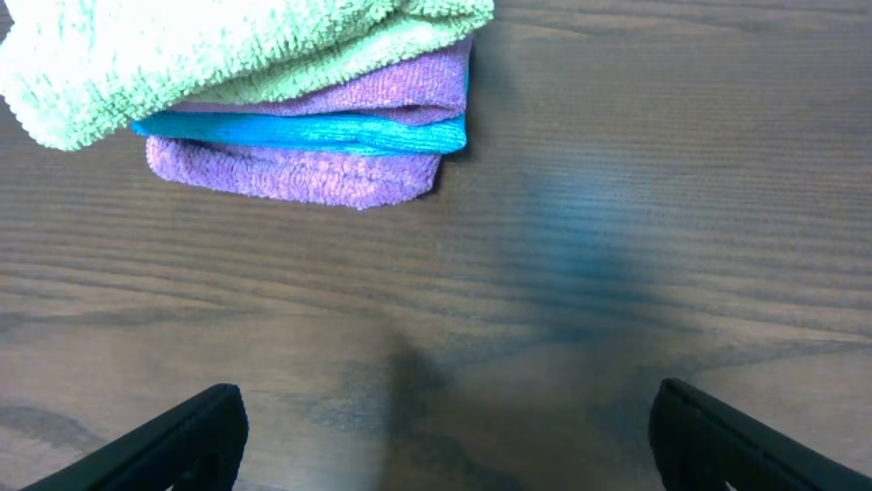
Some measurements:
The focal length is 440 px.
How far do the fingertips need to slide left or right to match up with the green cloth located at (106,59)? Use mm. To be in line with the green cloth located at (106,59), the fingertips should slide 104 millimeters left.
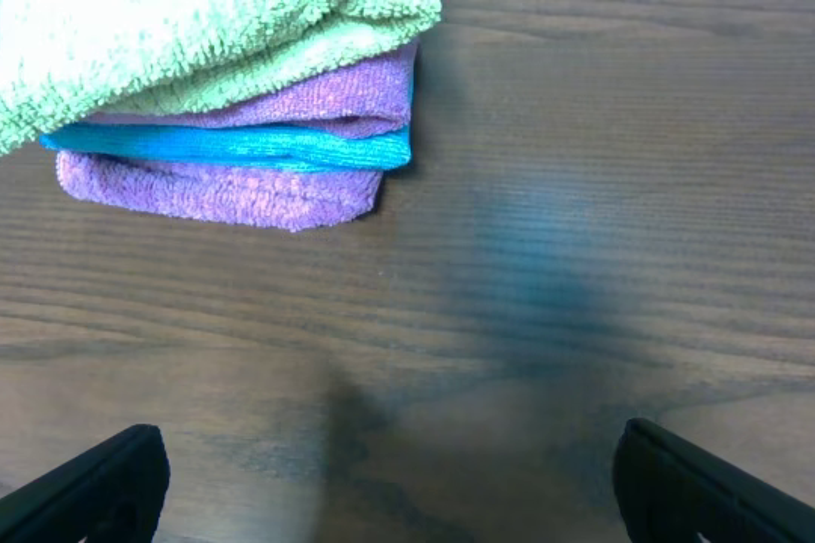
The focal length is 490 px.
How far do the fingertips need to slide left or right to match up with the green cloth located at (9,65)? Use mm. To be in line with the green cloth located at (9,65), the fingertips should slide 105 millimeters left.
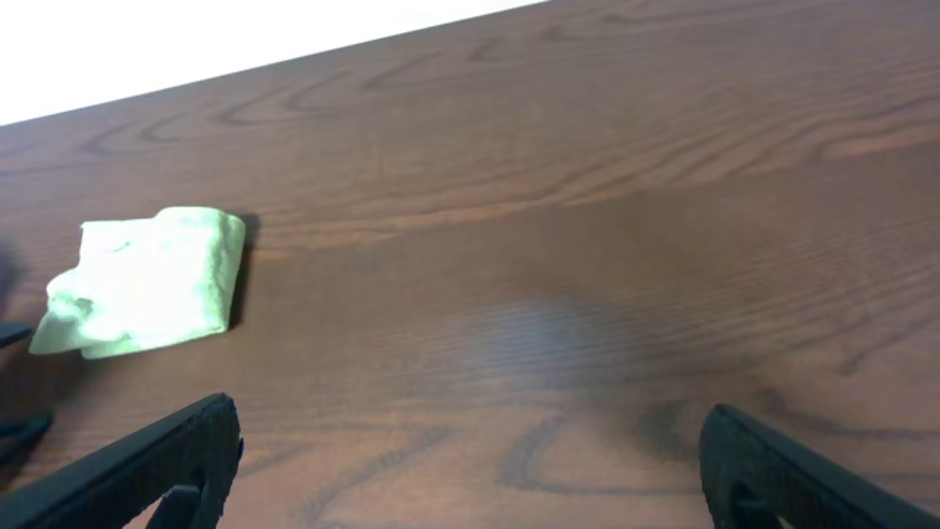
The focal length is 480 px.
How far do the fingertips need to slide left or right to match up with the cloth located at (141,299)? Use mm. To be in line with the cloth located at (141,299), the fingertips should slide 276 millimeters left.
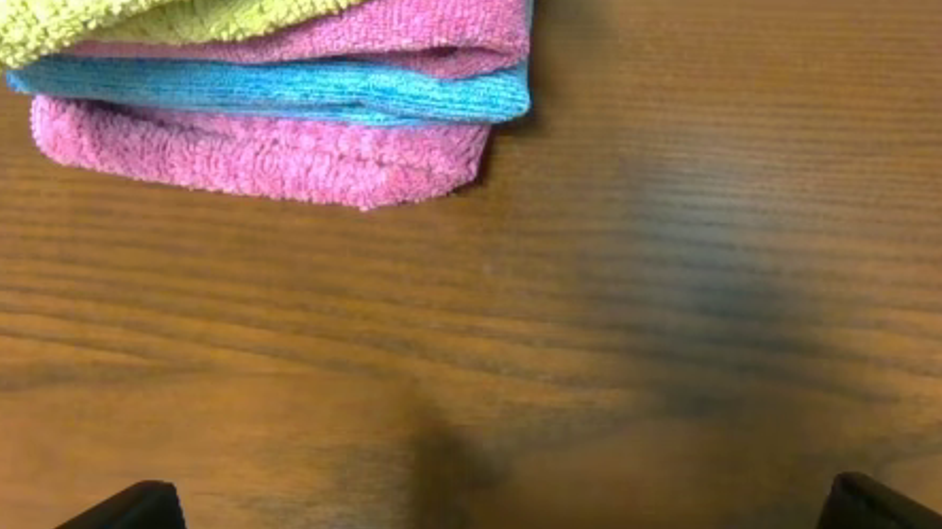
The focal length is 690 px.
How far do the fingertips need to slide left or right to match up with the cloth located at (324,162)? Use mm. To be in line with the cloth located at (324,162), the fingertips should slide 50 millimeters left.
